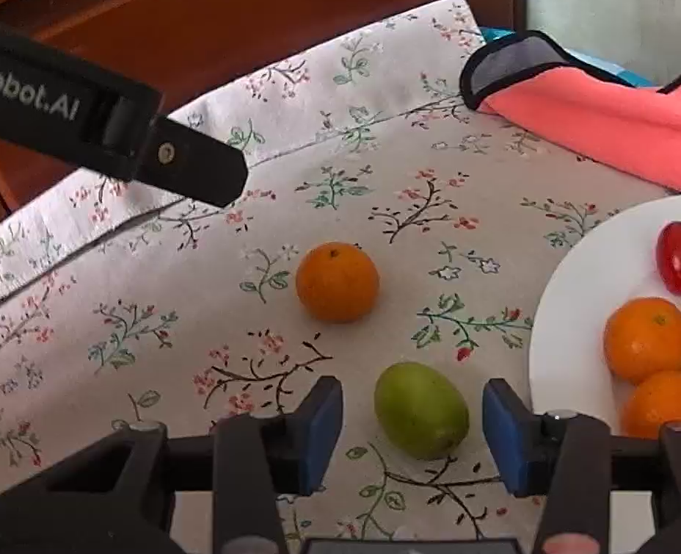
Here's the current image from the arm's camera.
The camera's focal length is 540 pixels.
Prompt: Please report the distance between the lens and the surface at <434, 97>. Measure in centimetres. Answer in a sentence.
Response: From the viewpoint of this photo, the surface at <434, 97> is 35.2 centimeters away.

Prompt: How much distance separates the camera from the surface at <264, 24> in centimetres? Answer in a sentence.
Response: The picture puts the surface at <264, 24> at a depth of 33.0 centimeters.

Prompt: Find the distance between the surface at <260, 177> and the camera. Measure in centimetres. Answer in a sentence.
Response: From the viewpoint of this photo, the surface at <260, 177> is 31.2 centimeters away.

